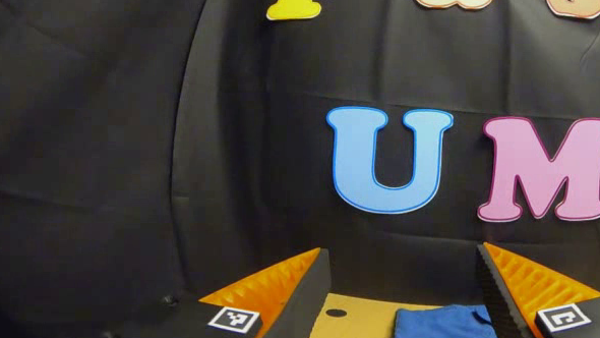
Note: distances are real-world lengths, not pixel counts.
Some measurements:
Operator: Between the spot at (x=557, y=210) and the spot at (x=246, y=57), what's the distance?
Robot: approx 0.976 m
Operator: Tell me the distance between the spot at (x=529, y=113) and the spot at (x=428, y=214).
Robot: Around 0.373 m.
Operator: From the spot at (x=462, y=51), how far is the spot at (x=541, y=25)?
Robot: 0.231 m or so.
